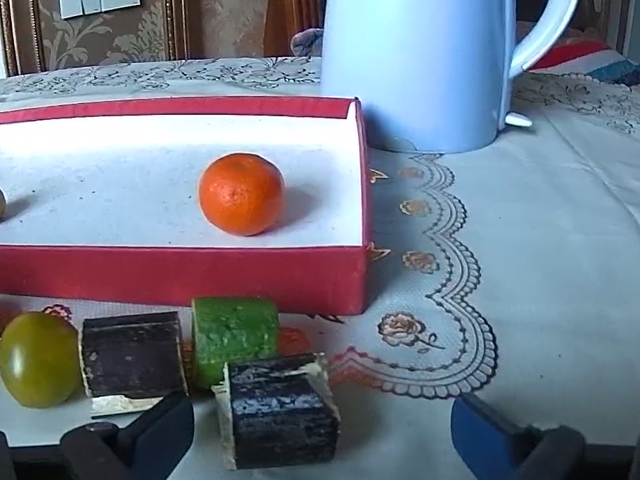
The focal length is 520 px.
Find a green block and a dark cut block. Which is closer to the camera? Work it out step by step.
Green block: at (235, 338), depth: about 16.3 cm
Dark cut block: at (281, 415), depth: about 13.5 cm
Depths: 13.5 < 16.3
Closer to the camera: dark cut block
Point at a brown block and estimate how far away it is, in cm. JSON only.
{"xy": [134, 356], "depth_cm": 15.3}
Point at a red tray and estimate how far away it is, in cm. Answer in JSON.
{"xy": [96, 276], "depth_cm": 20.1}
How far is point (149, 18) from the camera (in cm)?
97.8
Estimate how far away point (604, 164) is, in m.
0.361
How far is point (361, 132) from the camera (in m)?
0.293
